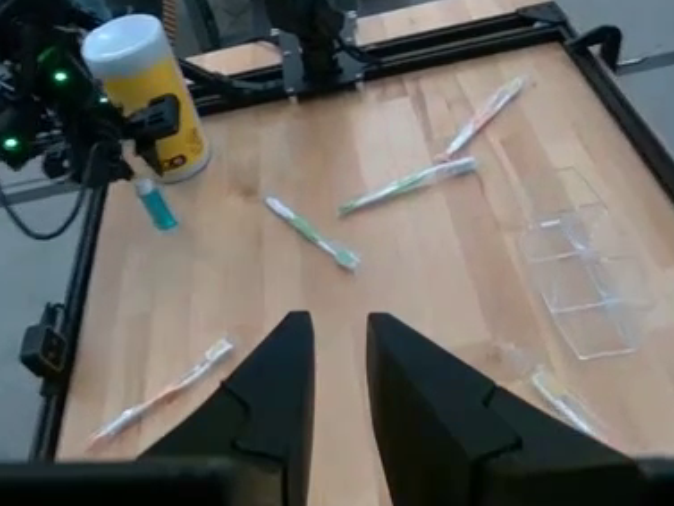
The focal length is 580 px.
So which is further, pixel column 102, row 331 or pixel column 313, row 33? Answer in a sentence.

Of pixel column 102, row 331 and pixel column 313, row 33, the more remote from the camera is pixel column 313, row 33.

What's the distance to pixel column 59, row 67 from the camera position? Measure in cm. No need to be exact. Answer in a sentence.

From the look of it, pixel column 59, row 67 is 57cm from the camera.

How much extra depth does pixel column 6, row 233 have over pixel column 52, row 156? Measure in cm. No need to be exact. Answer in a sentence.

Measured from the camera, pixel column 6, row 233 sits behind pixel column 52, row 156 by 143cm.

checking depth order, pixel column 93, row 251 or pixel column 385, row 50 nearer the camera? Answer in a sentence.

Out of pixel column 93, row 251 and pixel column 385, row 50, closest to the camera is pixel column 93, row 251.

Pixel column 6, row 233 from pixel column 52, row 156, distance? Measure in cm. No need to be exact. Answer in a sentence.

The distance from pixel column 6, row 233 to pixel column 52, row 156 is 170cm.

